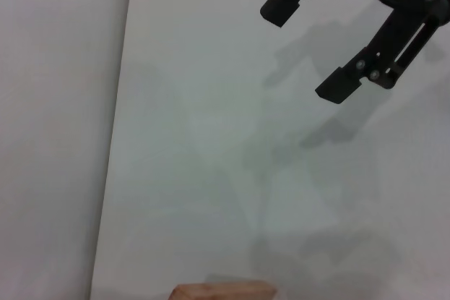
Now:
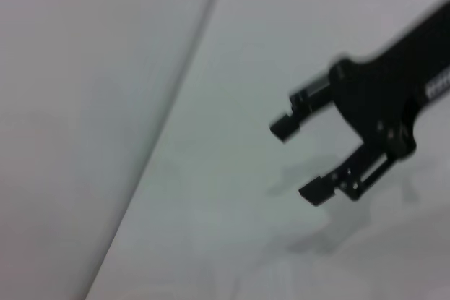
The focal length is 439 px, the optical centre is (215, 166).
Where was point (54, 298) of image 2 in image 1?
[64, 239]
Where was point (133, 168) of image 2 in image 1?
[103, 78]
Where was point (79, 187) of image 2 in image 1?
[48, 117]
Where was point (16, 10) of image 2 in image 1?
out of view
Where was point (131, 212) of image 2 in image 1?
[117, 129]
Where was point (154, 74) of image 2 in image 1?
out of view
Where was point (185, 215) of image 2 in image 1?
[177, 120]
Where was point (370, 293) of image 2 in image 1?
[405, 162]
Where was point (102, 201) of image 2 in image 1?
[81, 124]
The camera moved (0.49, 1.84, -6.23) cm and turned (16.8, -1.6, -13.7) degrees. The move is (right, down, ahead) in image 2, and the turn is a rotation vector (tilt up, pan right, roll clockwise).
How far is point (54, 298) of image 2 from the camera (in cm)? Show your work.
In image 1: (64, 239)
Lens distortion: small
Corrected for the turn = (64, 239) rotated by (-16.8, 1.6, 13.7) degrees = (35, 338)
Parallax in y = 338 - 298 = 40 px
Pixels from centre = 338 - 166 = 172 px
Depth = (focal length * move down - pixels from centre * move ahead) / parallax = (439 * 1.84 - 172 * (-6.23)) / 40 = (807.76 - (-1071.56)) / 40 = 1879.32 / 40 = 47.0 cm
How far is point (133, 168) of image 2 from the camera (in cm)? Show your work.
In image 1: (103, 78)
Lens distortion: small
Corrected for the turn = (103, 78) rotated by (-16.8, 1.6, 13.7) degrees = (126, 185)
Parallax in y = 185 - 168 = 17 px
Pixels from centre = 185 - 166 = 19 px
Depth = (focal length * move down - pixels from centre * move ahead) / parallax = (439 * 1.84 - 19 * (-6.23)) / 17 = (807.76 - (-118.37)) / 17 = 926.13 / 17 = 54.5 cm
